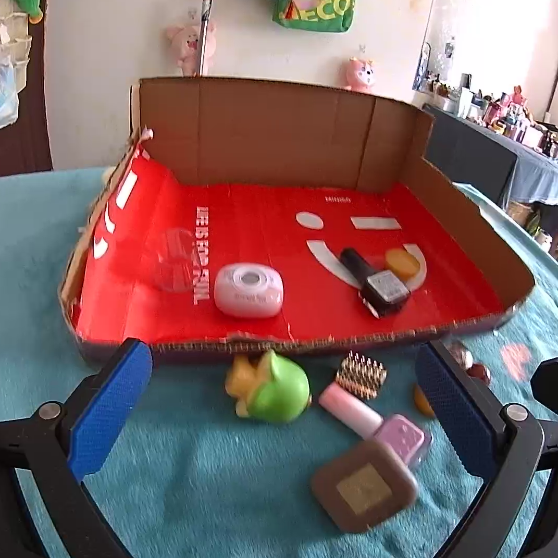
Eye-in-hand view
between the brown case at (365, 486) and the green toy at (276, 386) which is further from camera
the green toy
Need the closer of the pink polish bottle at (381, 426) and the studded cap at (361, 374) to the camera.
the pink polish bottle
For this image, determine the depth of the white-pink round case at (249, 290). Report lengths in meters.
roughly 0.227 meters
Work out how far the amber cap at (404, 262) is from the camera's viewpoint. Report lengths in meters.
roughly 0.295 meters
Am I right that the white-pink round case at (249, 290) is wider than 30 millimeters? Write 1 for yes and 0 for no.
1
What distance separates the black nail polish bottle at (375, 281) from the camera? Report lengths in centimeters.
roughly 26.3 centimeters
